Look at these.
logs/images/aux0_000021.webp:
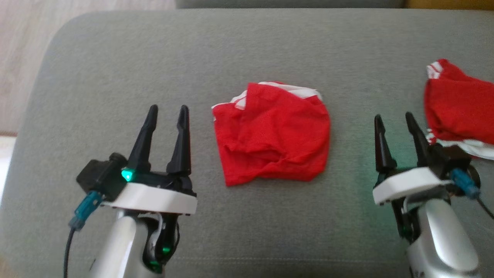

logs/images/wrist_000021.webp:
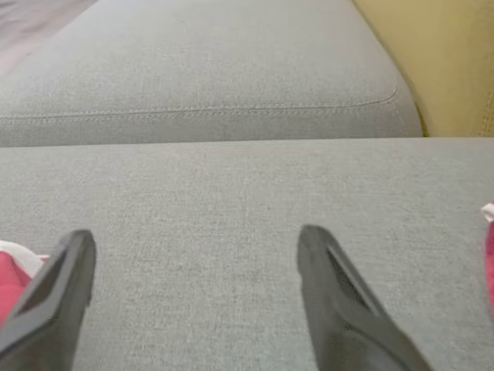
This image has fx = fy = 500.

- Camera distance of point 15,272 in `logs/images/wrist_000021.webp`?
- 0.191 m
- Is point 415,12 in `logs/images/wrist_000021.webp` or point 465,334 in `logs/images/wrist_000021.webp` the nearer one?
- point 465,334 in `logs/images/wrist_000021.webp`
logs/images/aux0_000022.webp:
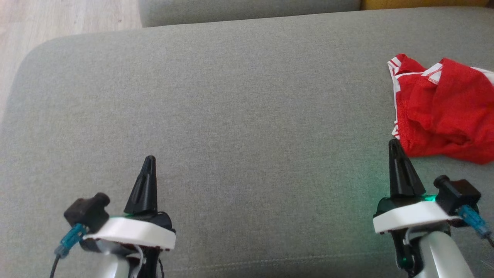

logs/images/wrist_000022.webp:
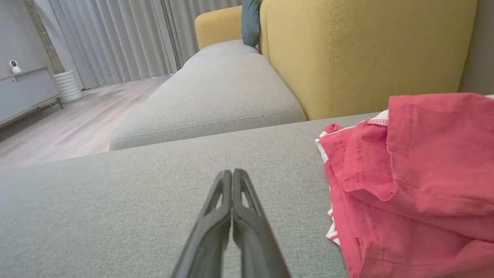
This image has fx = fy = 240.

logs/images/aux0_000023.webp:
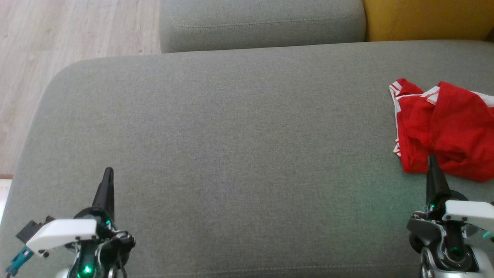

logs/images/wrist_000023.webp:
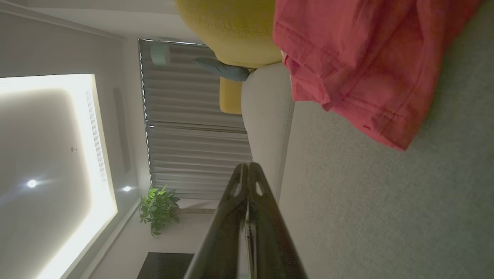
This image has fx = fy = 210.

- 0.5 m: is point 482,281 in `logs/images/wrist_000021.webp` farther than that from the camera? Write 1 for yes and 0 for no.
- 0
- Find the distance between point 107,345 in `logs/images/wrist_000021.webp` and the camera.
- 0.206 m
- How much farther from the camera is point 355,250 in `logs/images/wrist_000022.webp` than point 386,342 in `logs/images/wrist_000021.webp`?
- 0.090 m
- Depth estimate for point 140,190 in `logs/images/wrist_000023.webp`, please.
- 4.210 m
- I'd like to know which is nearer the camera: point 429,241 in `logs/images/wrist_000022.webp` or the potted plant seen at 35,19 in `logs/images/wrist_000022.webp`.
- point 429,241 in `logs/images/wrist_000022.webp`
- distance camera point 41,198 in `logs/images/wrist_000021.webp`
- 0.316 m
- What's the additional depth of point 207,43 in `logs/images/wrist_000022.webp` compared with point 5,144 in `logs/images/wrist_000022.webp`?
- 0.896 m
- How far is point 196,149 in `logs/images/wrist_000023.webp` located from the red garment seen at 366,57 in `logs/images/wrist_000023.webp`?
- 4.036 m
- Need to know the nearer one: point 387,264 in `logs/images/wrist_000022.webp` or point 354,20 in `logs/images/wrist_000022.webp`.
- point 387,264 in `logs/images/wrist_000022.webp`
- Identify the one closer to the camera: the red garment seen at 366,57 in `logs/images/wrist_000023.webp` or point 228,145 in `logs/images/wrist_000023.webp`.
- the red garment seen at 366,57 in `logs/images/wrist_000023.webp`
